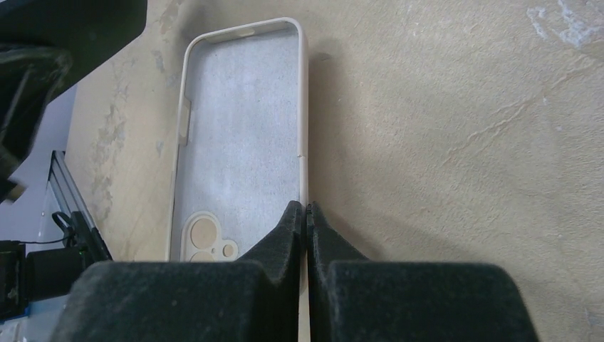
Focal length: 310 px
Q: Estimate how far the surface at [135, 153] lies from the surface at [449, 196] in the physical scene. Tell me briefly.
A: Best guess: 34.6cm.
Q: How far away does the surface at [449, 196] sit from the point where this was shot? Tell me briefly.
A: Around 13.9cm.
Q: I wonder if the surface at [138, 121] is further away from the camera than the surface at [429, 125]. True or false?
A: True.
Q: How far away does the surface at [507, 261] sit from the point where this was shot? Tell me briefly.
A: Estimated at 12.4cm.
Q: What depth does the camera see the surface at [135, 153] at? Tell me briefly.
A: Looks like 35.9cm.
